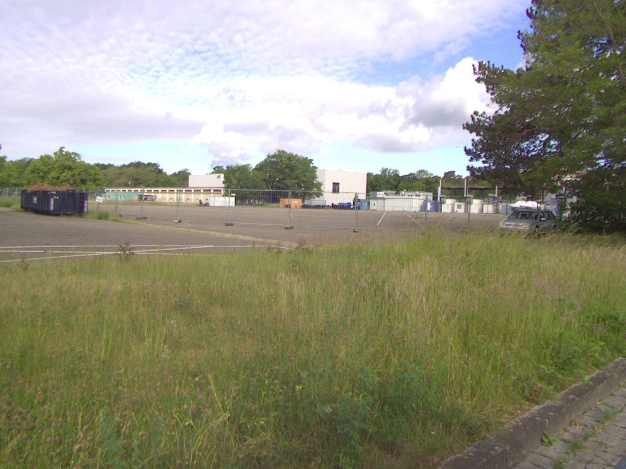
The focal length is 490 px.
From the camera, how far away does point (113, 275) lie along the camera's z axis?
620 cm

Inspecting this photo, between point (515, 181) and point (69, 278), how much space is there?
29.5 meters

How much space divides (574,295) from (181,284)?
4.98 metres

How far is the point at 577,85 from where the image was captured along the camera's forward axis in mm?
24661

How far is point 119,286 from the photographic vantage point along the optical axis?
18.2 feet

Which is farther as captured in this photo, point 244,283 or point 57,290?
point 244,283

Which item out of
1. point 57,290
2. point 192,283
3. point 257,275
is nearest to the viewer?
point 57,290

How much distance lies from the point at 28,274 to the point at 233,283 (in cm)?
291

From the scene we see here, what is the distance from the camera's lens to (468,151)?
108ft

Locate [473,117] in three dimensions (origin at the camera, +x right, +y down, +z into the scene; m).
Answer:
(9.53, -6.82, 30.54)

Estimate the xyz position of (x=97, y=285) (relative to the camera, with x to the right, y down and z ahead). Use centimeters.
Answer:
(-261, 60, 564)

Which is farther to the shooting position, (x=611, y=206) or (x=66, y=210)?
(x=66, y=210)

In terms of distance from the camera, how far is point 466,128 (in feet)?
101

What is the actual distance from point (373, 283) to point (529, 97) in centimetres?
2640

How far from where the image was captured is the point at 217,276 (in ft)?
20.2

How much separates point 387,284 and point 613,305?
112 inches

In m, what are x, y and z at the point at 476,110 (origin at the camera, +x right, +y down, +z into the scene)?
(9.53, -7.12, 29.97)

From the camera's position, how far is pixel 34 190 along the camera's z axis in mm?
30242

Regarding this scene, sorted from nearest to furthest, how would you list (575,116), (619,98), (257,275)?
(257,275), (619,98), (575,116)

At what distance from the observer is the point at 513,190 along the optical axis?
101ft

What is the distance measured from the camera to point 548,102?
83.0 ft

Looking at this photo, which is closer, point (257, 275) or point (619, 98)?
point (257, 275)

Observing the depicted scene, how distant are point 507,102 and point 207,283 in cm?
2280
